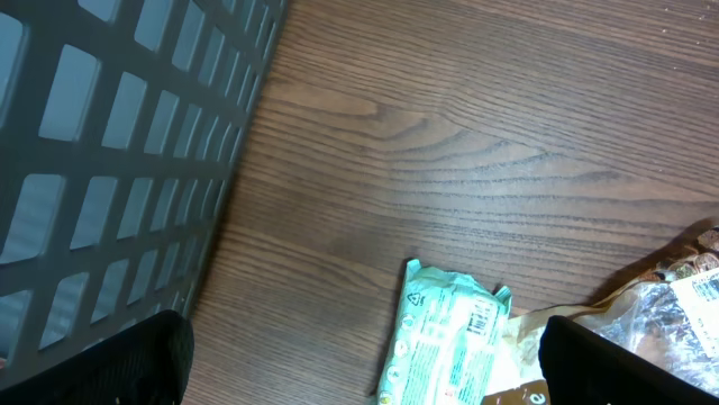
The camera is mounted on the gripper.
**Does aligning the hand with the grey basket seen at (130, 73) involve moving right?
a) No b) Yes**
a

**By how much should the gripper move forward to bring its tips level with the grey basket?
a) 0.38 metres b) 0.20 metres c) 0.06 metres d) 0.11 metres**
c

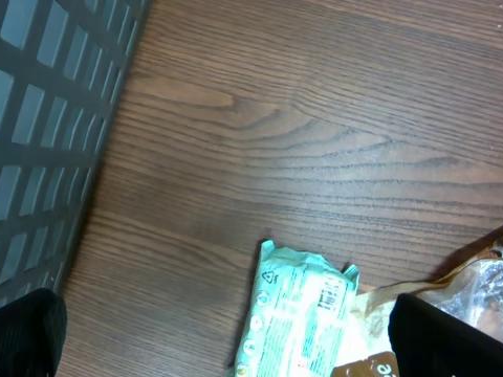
**Does aligning the hand with the teal packet involve moving right?
a) No b) Yes**
b

**By how much should the gripper move forward to bring its tips level with the teal packet?
a) 0.09 metres b) 0.06 metres c) 0.18 metres d) 0.13 metres**
d

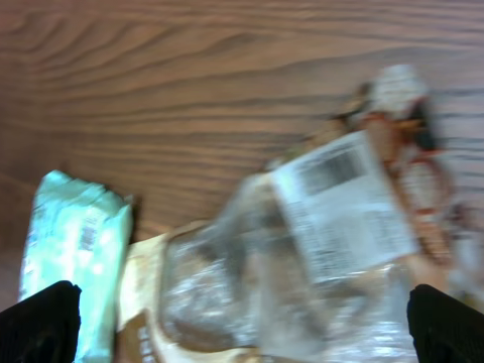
**Does aligning the hand with the barcode seen at (337, 169) involve moving right?
a) No b) Yes**
b

**By how much should the gripper move forward to bring its tips level with the barcode seen at (337, 169)?
a) 0.02 metres b) 0.05 metres**
b

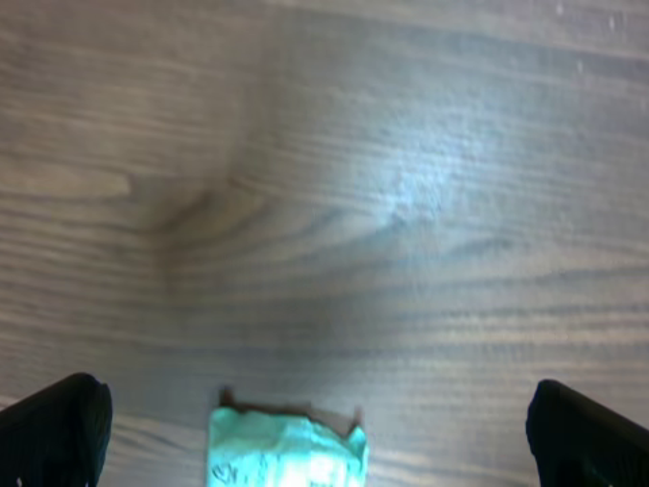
**Does aligning the hand with the green packet involve moving right?
a) Yes b) No**
b

**By how much should the gripper move forward to bring its tips level with the green packet?
a) 0.04 metres b) 0.07 metres c) 0.05 metres d) 0.10 metres**
b

